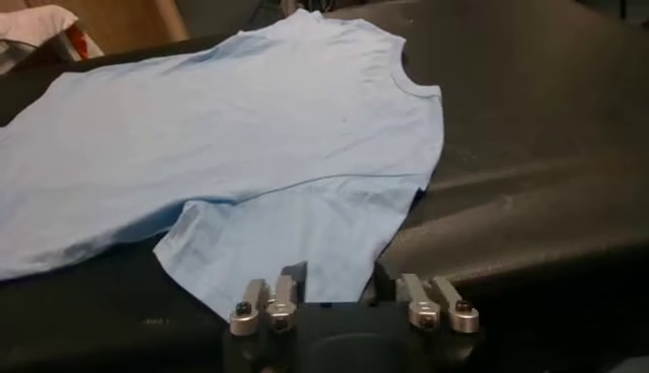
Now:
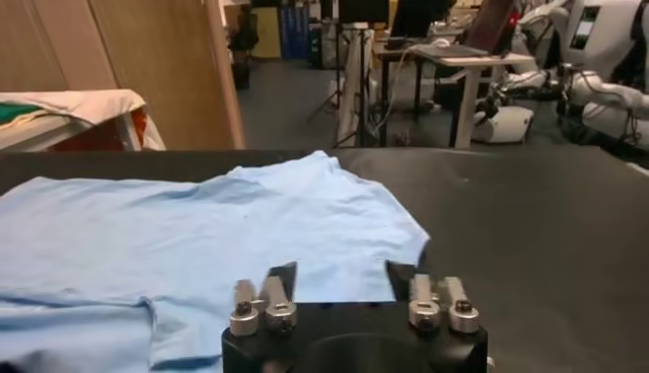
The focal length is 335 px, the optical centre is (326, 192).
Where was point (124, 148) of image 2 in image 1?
hidden
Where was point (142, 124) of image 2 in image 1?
[82, 43]
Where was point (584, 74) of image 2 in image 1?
out of view
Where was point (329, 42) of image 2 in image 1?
out of view
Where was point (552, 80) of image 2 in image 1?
out of view
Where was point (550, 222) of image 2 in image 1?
[477, 36]
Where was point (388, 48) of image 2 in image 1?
out of view
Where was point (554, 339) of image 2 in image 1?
[476, 98]
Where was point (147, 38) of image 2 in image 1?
out of view
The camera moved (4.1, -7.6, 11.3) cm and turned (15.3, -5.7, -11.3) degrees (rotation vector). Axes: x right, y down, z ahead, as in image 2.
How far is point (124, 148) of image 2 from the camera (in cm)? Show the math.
Same point in image 1: hidden, so can't triangulate
Depth by eye ≈ 119.4 cm
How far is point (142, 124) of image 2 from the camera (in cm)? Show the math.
Same point in image 1: (82, 43)
Lens distortion: small
With the camera's turn undone = (82, 43) rotated by (-15.3, 5.7, 11.3) degrees = (168, 111)
Parallax in x = 168 − 142 = 26 px
Pixels from centre = 168 − 326 = -158 px
Depth = (focal length × move right − pixels from centre × move ahead) ÷ parallax = (335 × 4.1 − (-158) × 11.3) ÷ 26 = (1373.5 − (-1785.4)) ÷ 26 = 3158.9 ÷ 26 = 121.5 cm
